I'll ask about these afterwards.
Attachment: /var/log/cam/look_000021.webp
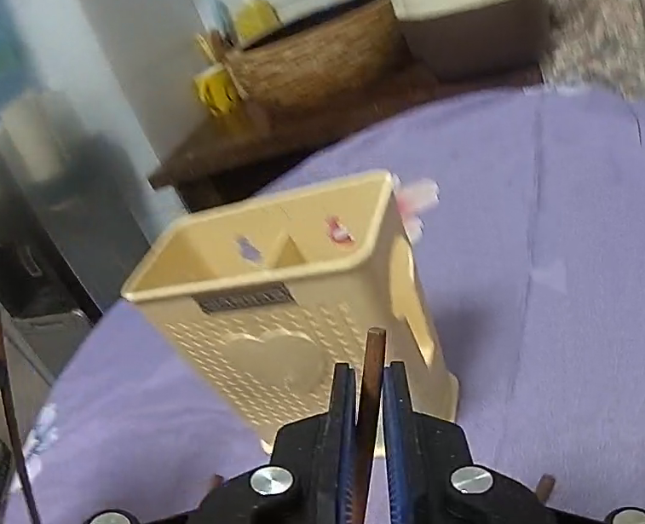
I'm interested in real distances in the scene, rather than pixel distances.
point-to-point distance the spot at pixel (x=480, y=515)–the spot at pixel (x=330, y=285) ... 14.5cm
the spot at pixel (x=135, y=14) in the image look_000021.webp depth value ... 105.4cm
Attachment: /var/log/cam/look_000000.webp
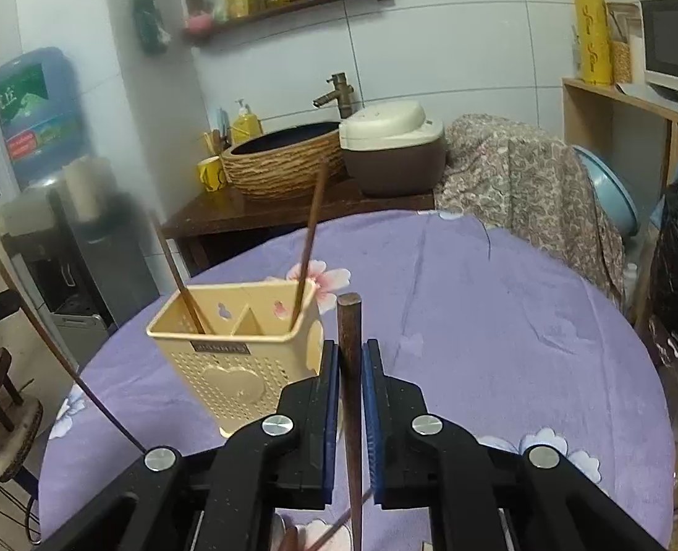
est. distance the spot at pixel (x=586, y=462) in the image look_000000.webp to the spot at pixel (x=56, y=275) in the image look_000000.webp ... 133.0cm
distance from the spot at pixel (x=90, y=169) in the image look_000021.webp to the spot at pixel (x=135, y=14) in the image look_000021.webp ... 38.1cm
